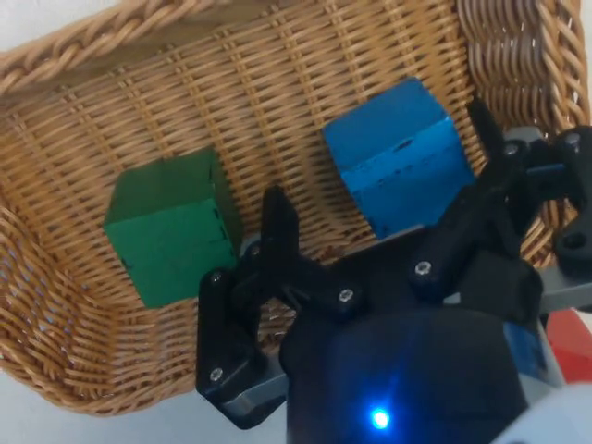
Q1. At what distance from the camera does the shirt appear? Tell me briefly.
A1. I can't see the shirt here.

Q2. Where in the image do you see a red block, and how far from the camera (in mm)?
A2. 569,342, 338 mm

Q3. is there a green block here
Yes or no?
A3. Yes

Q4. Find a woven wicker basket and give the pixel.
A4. 83,305

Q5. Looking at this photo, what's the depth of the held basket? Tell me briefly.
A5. I don't see the held basket anywhere in the frame.

